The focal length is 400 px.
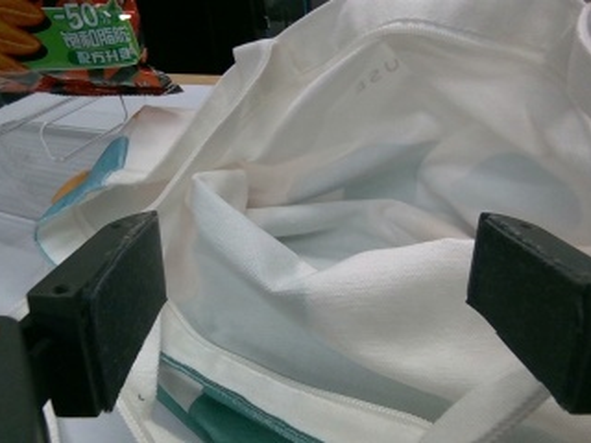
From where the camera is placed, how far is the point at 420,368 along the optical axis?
138 mm

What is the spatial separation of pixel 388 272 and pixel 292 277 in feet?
0.12

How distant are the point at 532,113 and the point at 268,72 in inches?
5.49

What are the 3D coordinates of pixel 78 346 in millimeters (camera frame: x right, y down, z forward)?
(-35, 20, 65)

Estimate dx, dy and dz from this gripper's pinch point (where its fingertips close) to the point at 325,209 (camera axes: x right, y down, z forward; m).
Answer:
(0.010, -0.014, 0.138)

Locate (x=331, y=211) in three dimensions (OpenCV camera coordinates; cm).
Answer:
(2.2, -0.6, 25.0)

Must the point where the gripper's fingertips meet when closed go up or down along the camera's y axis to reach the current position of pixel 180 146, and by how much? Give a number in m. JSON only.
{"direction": "up", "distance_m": 0.047}

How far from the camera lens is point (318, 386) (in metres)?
0.17

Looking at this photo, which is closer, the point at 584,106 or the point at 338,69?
the point at 584,106

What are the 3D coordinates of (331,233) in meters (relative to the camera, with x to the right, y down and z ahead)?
(0.023, 0.008, 0.254)

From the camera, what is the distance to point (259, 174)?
0.832 ft

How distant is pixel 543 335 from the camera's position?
76 mm

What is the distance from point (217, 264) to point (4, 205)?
0.28m

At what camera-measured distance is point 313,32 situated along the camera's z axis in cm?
21.6

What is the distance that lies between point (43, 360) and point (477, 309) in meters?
0.09

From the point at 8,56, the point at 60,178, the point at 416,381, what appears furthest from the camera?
the point at 60,178

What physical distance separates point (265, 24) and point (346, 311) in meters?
1.62

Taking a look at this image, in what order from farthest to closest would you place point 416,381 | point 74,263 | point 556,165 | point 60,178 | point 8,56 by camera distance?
point 60,178 → point 8,56 → point 556,165 → point 416,381 → point 74,263

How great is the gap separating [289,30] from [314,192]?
3.88 inches

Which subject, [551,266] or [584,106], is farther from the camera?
[584,106]

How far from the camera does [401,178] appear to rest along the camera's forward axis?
0.872ft

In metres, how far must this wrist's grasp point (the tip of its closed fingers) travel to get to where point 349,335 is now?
0.05

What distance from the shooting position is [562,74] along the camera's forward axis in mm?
182

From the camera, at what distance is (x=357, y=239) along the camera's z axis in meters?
0.25

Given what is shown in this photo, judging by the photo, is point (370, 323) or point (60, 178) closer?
point (370, 323)

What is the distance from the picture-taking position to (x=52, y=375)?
0.07m

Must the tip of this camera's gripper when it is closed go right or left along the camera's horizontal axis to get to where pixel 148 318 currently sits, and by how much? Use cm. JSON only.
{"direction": "left", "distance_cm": 4.2}
